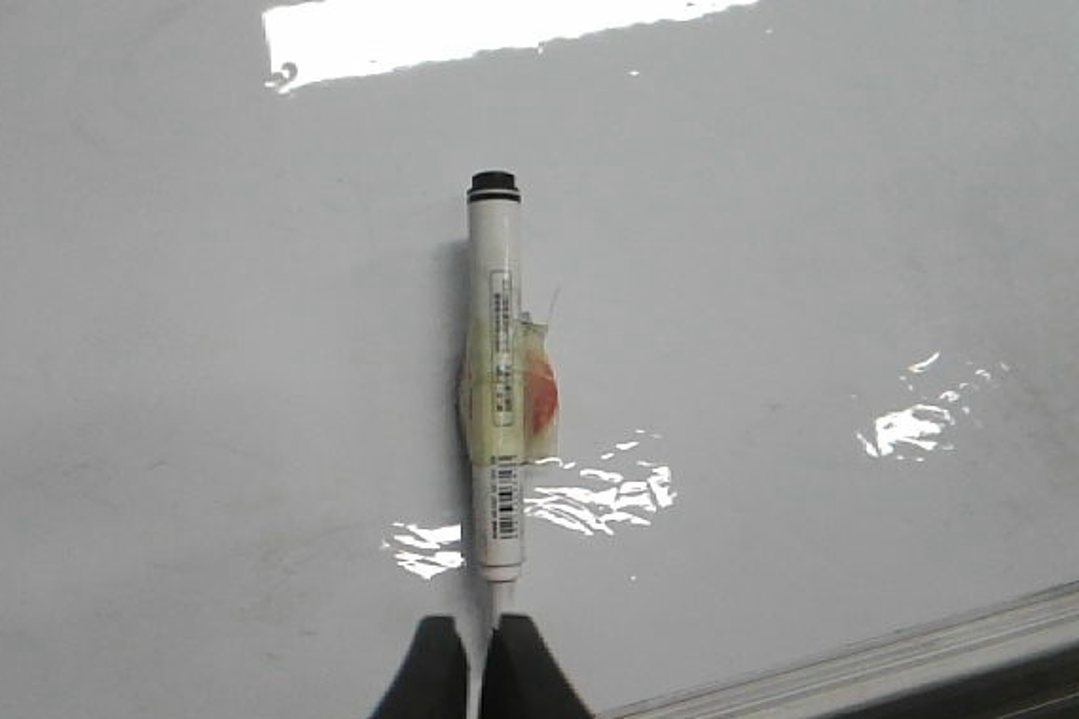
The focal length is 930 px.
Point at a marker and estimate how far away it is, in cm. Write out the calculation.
Pixel: (495, 427)
Edge pixels: (463, 394), (524, 392)
Size in pixels = sqrt((524 - 463)**2 + (394 - 392)**2) = 61 px
Actual size ~ 1.8 cm
Depth = focal length * actual size / size in pixels = 930 * 1.8 / 61 = 27.4 cm
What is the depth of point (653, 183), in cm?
30.0
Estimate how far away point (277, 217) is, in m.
0.281
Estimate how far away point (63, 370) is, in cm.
26.8
